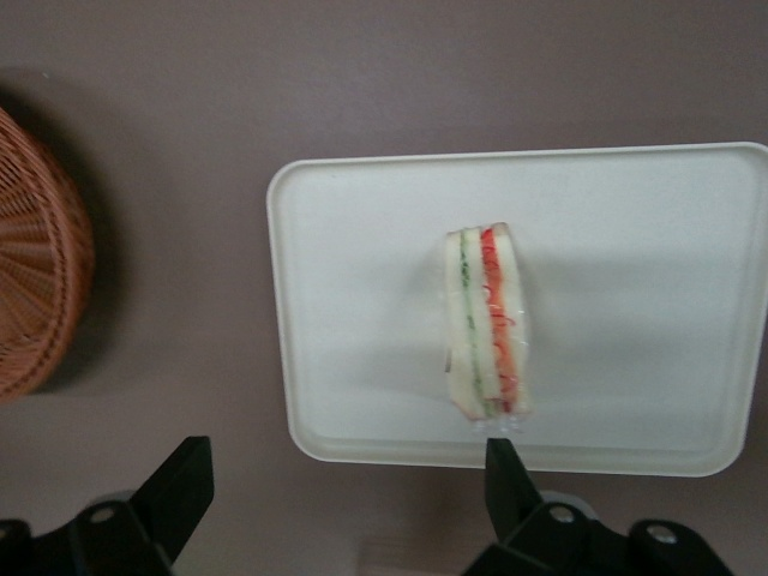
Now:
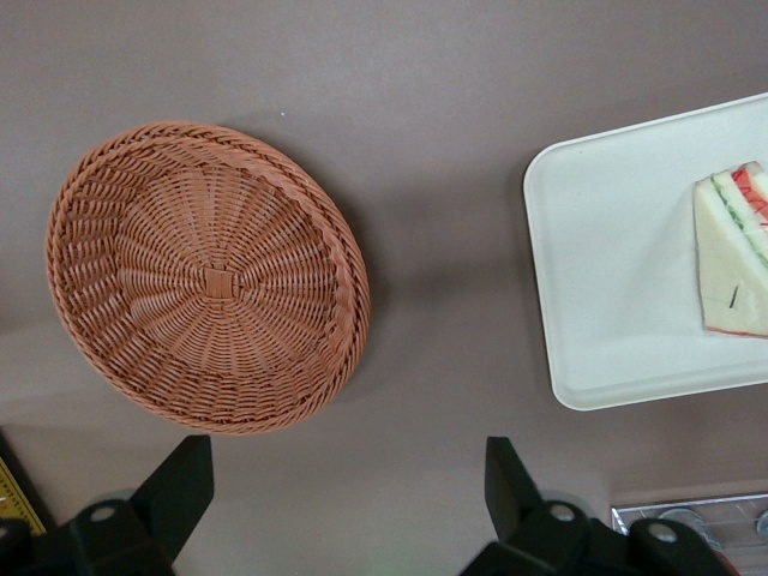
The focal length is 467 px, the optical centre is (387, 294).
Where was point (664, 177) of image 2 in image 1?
[416, 220]
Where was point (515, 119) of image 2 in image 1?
[271, 128]
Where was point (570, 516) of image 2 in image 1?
on the gripper
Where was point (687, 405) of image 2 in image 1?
[436, 479]
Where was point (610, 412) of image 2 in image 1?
[356, 469]
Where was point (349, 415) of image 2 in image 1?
[90, 413]
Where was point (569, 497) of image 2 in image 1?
[314, 559]
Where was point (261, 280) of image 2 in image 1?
out of view
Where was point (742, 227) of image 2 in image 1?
[466, 285]
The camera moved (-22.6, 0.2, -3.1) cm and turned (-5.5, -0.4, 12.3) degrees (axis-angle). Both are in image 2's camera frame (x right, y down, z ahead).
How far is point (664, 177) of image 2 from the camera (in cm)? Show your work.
In image 1: (416, 220)
Lens distortion: small
With the camera's turn undone = (416, 220) rotated by (5.5, 0.4, -12.3) degrees = (398, 169)
Parallax in x = 398 − 664 = -266 px
Pixels from centre = 398 − 387 = 11 px
Depth = (focal length × move right − pixels from centre × move ahead) / parallax = (467 × (-22.6) − 11 × (-3.1)) / (-266) = (-10554.2 − (-34.1)) / (-266) = -10520.1 / (-266) = 39.5 cm
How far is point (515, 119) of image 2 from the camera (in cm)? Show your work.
In image 1: (271, 128)
Lens distortion: small
With the camera's turn undone = (271, 128) rotated by (5.5, 0.4, -12.3) degrees = (231, 106)
Parallax in x = 231 − 515 = -284 px
Pixels from centre = 231 − 387 = -156 px
Depth = (focal length × move right − pixels from centre × move ahead) / parallax = (467 × (-22.6) − (-156) × (-3.1)) / (-284) = (-10554.2 − 483.6) / (-284) = -11037.8 / (-284) = 38.9 cm
